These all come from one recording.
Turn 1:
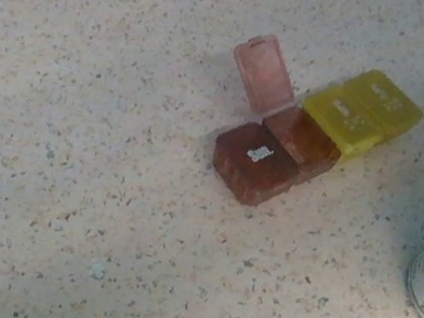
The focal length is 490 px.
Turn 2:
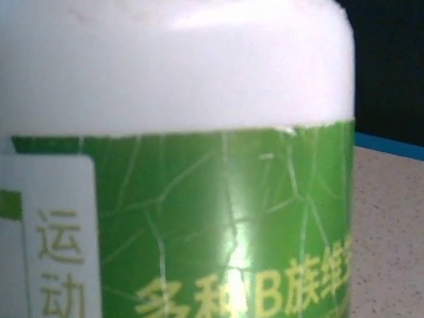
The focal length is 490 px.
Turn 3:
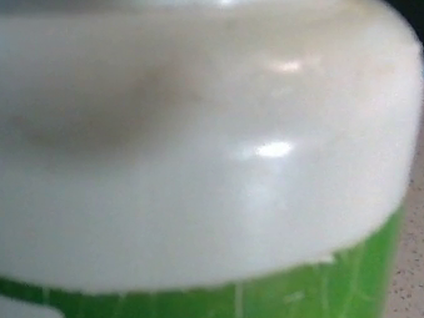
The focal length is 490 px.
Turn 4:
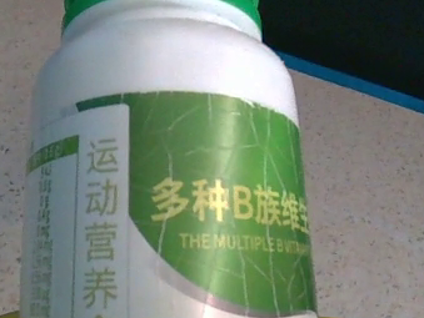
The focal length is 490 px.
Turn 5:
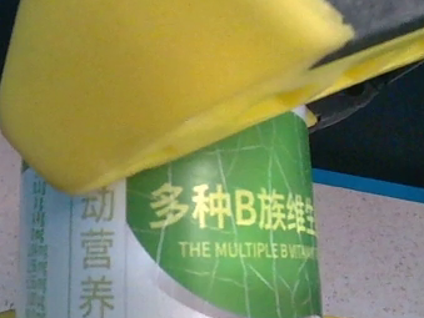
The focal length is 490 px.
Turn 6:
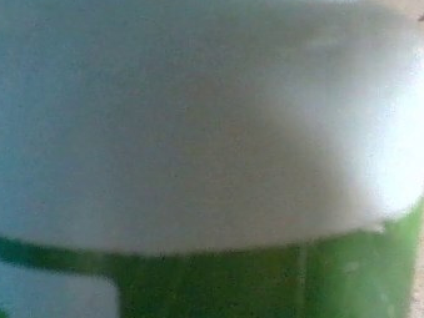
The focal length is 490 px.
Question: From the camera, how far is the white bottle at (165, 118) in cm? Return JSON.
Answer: {"value_cm": 3.8}

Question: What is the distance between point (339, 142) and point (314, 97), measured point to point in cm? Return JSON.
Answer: {"value_cm": 0.5}

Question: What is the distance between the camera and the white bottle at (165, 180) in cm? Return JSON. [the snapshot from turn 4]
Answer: {"value_cm": 6.4}

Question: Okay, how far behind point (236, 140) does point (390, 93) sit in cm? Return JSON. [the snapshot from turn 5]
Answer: {"value_cm": 51.9}

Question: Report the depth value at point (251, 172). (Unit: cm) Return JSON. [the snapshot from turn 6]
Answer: {"value_cm": 4.0}

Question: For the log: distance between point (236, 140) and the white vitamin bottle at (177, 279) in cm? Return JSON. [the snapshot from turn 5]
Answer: {"value_cm": 1.9}

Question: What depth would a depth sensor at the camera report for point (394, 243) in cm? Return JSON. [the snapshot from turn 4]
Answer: {"value_cm": 34.7}

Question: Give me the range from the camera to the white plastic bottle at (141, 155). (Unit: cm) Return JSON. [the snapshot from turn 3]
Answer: {"value_cm": 4.2}

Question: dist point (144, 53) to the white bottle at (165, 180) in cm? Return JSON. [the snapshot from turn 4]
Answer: {"value_cm": 1.9}

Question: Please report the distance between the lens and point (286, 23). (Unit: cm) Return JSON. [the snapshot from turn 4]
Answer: {"value_cm": 60.6}

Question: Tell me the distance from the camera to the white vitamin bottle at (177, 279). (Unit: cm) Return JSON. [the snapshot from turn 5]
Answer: {"value_cm": 5.9}

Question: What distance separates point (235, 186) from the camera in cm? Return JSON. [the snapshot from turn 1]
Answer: {"value_cm": 24.8}

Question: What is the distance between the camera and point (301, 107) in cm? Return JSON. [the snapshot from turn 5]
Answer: {"value_cm": 7.7}

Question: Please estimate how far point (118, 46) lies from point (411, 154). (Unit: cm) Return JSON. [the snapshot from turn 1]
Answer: {"value_cm": 18.9}

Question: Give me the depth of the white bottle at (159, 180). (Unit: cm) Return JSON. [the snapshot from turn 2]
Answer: {"value_cm": 4.6}

